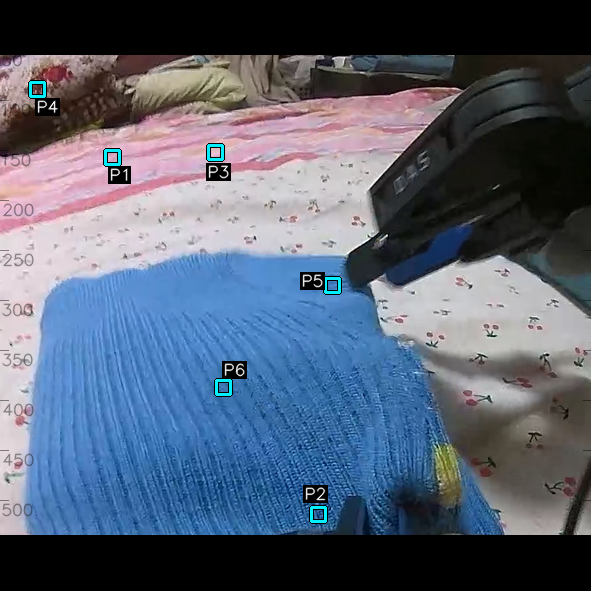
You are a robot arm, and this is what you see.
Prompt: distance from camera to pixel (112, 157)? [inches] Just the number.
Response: 31.9

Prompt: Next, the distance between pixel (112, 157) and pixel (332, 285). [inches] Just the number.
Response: 27.2

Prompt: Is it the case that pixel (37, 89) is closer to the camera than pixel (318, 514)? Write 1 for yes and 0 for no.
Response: 0

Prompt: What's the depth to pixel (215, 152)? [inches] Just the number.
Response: 30.0

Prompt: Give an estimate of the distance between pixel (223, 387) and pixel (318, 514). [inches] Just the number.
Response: 2.4

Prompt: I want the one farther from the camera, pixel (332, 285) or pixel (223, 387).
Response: pixel (332, 285)

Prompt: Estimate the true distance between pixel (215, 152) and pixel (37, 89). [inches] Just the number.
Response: 42.9

